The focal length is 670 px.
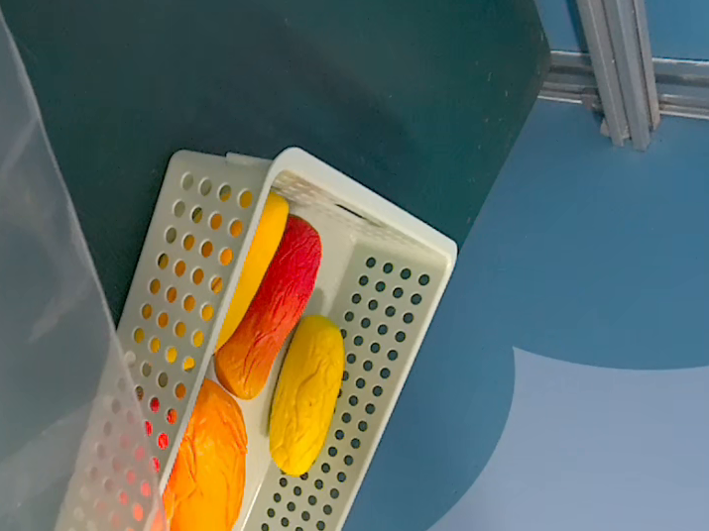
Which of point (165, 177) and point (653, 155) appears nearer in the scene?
point (165, 177)

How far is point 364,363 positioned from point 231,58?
9.81 inches

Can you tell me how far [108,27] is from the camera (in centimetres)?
32.7

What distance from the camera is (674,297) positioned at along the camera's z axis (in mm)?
711

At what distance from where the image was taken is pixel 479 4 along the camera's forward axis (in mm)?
623

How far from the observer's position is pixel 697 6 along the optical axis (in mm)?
662

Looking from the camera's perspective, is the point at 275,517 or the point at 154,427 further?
the point at 275,517

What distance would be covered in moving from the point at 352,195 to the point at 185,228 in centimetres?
10.1

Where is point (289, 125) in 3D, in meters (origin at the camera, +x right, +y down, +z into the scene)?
(-0.047, -0.085, 0.470)

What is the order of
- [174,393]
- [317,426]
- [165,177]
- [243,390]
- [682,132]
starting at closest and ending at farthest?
[174,393]
[165,177]
[243,390]
[317,426]
[682,132]

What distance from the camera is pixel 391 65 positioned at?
0.55 m

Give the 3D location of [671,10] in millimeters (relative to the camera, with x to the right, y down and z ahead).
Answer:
(225, -179, 671)

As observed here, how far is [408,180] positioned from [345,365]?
162 millimetres

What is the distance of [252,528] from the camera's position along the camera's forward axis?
565mm

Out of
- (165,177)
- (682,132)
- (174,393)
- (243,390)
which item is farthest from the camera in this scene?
(682,132)

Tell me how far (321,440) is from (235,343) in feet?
0.45

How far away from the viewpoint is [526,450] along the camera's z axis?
0.71m

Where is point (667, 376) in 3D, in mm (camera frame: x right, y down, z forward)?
(252, 97, 696)

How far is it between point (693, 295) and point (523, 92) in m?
0.22

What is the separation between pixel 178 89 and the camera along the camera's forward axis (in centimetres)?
37.8

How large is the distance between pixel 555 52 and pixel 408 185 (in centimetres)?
22.6

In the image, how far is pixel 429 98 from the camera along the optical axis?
61.0cm
